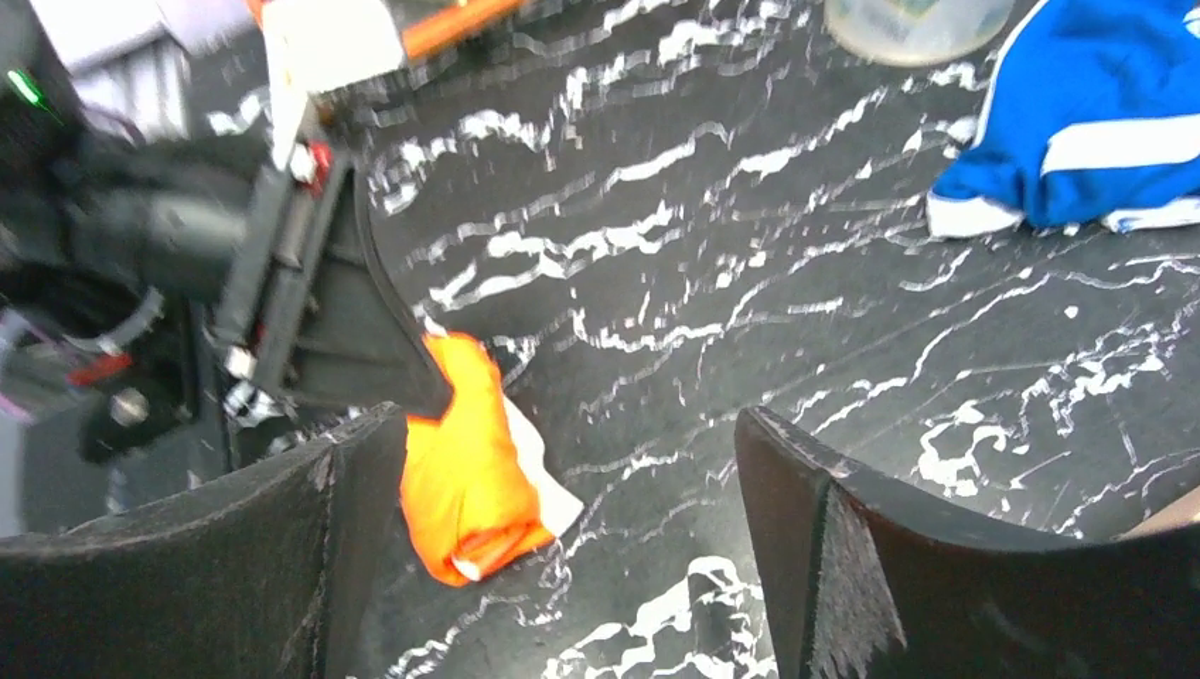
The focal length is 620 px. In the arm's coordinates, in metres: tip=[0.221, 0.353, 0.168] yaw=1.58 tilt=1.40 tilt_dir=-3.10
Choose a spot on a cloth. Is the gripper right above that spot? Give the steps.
Cloth: at (1081, 156)
Spot straight below the gripper: (649, 545)
Offset right in the image ≈ 0.215 m
Offset up in the image ≈ 0.153 m
Image right, in the arm's axes = (cos(yaw), sin(yaw)) = (cos(1.58), sin(1.58)) = (-0.009, 1.000)
Image up, in the arm's axes = (-sin(yaw), cos(yaw)) = (-1.000, -0.009)
Move = offset right × image right + offset up × image up = 0.215 × (-0.009, 1.000) + 0.153 × (-1.000, -0.009) = (-0.155, 0.214) m
Target = tip + move = (0.221, 0.353) + (-0.155, 0.214) = (0.066, 0.567) m
Length of the move = √((-0.155)² + 0.214²) = 0.264 m
Lined up (within 0.02 m)? 0.264 ≥ 0.02, so no
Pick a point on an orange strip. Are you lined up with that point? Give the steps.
Orange strip: at (452, 31)
Spot straight below the gripper: (649, 545)
Offset right in the image ≈ -0.117 m
Offset up in the image ≈ 0.356 m
Image right, in the arm's axes = (cos(yaw), sin(yaw)) = (cos(1.58), sin(1.58)) = (-0.009, 1.000)
Image up, in the arm's axes = (-sin(yaw), cos(yaw)) = (-1.000, -0.009)
Move = offset right × image right + offset up × image up = -0.117 × (-0.009, 1.000) + 0.356 × (-1.000, -0.009) = (-0.355, -0.120) m
Target = tip + move = (0.221, 0.353) + (-0.355, -0.120) = (-0.134, 0.233) m
Length of the move = √((-0.355)² + (-0.120)²) = 0.375 m
Lined up (within 0.02 m)? 0.375 ≥ 0.02, so no
